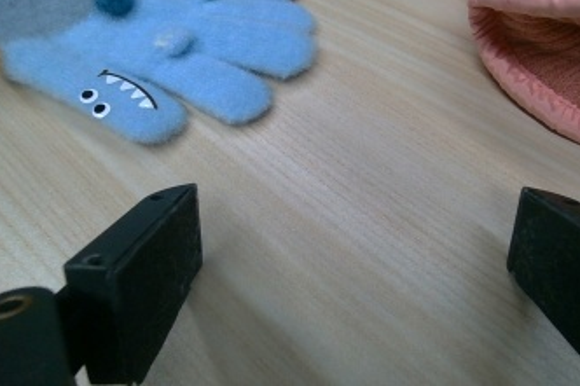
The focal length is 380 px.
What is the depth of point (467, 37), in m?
0.142
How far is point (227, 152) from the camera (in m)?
0.119
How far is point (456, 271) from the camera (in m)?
0.101
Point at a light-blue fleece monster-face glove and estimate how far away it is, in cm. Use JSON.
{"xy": [182, 35], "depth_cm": 12.9}
